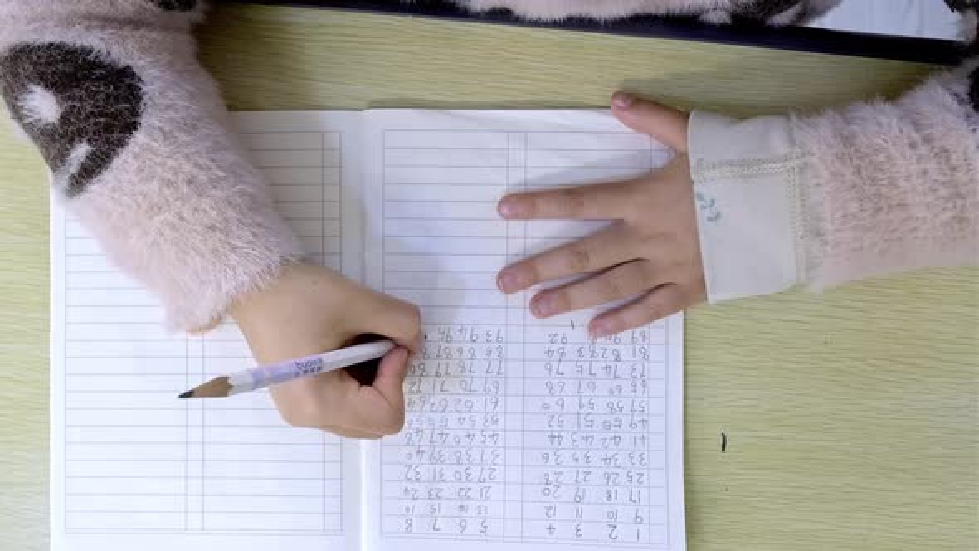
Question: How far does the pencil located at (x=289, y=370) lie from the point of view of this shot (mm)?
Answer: 492

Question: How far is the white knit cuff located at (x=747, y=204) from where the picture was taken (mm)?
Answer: 520

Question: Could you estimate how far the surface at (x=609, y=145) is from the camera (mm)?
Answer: 547

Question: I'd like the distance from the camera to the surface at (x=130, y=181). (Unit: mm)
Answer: 507

